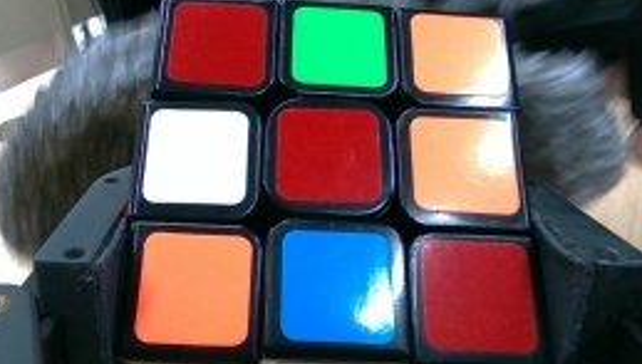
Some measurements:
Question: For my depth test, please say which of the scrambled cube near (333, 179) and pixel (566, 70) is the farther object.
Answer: pixel (566, 70)

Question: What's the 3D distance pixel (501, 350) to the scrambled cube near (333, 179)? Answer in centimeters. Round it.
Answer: 4

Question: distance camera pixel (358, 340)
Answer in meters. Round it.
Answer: 0.08

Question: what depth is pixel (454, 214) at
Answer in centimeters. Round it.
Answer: 9

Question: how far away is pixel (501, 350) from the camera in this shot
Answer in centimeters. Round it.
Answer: 8

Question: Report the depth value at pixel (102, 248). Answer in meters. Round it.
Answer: 0.07

